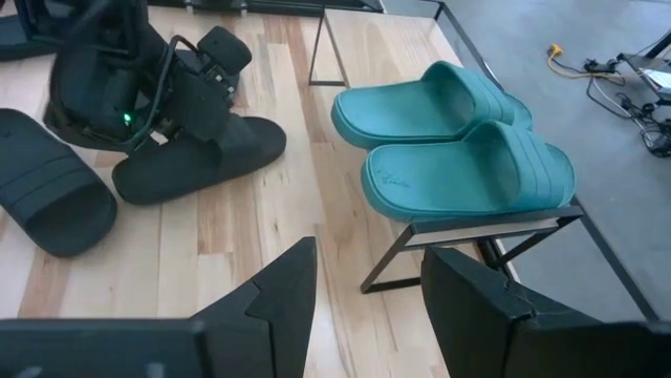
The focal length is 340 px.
What advance is still needed to bring the fingertips level with the teal slide at x=497, y=172?
A) 367 mm B) 244 mm
B
Find the left/right offset of the teal slide at x=497, y=172 relative to the tips of the gripper.
A) left 158 mm B) right 158 mm
B
quick check: the black slide at x=57, y=198 left or right of the tool tip
A) left B) right
A
Would moving the gripper 400 mm in its pointing direction leave it still before the black slide at x=57, y=198?
A) Yes B) No
B
